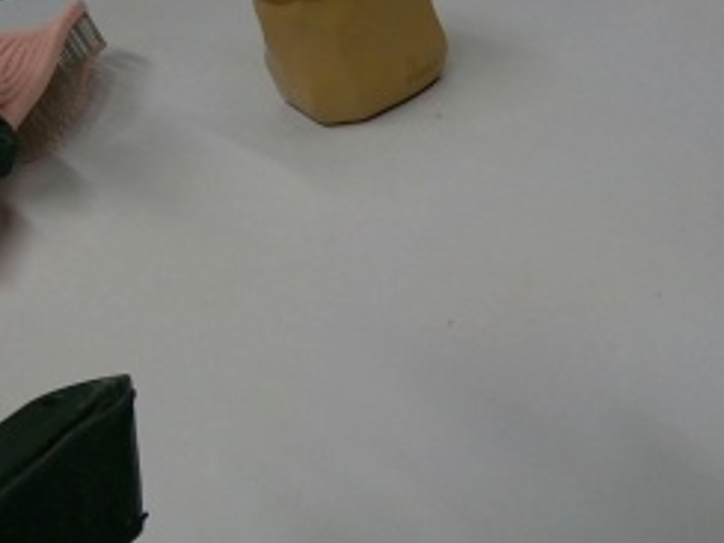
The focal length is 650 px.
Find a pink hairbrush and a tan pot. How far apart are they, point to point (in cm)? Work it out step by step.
Pink hairbrush: at (25, 69), depth ≈ 32.3 cm
Tan pot: at (354, 43), depth ≈ 27.0 cm
Difference across the image ≈ 16.9 cm
Depth difference = 32.3 − 27.0 = 5.3 cm
Total distance = √(difference across the image² + depth difference²) = √(16.9² + 5.3²) = 17.7 cm
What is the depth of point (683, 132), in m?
0.248
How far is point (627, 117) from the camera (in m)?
0.262
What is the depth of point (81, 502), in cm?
7.3
